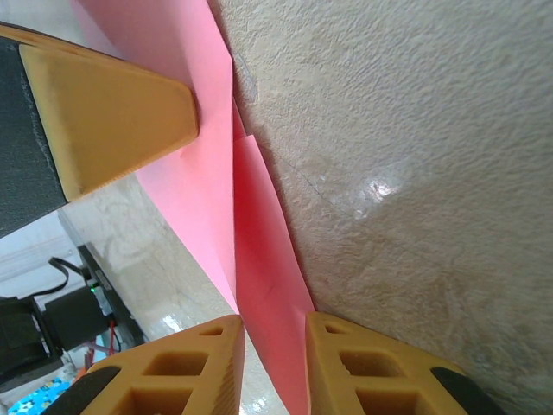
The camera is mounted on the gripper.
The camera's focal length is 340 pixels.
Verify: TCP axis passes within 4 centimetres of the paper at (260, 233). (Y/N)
Y
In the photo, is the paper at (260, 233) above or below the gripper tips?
above
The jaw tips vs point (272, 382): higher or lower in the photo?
higher
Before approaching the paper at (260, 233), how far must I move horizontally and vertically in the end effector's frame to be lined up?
left 0.2 inches, up 0.9 inches
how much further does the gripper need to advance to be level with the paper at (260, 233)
0.5 inches
